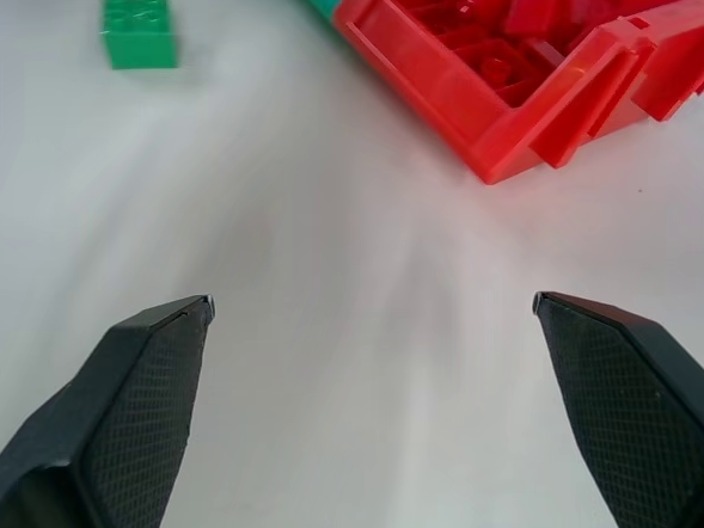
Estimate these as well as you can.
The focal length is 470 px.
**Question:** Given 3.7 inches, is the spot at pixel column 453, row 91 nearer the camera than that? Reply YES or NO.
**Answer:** NO.

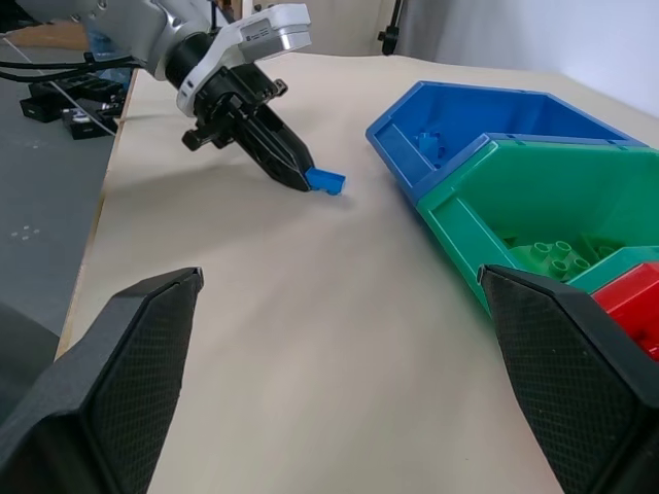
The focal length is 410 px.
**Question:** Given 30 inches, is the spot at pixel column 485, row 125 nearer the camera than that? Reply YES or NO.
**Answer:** YES.

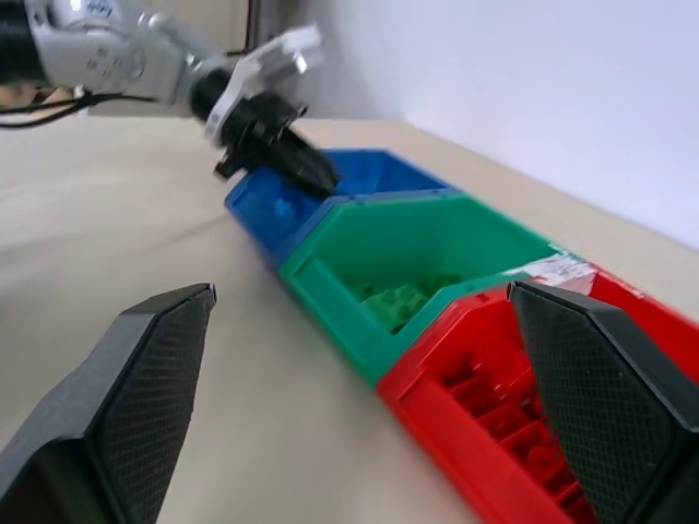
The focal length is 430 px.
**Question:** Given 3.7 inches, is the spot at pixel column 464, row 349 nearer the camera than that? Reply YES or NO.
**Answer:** NO.

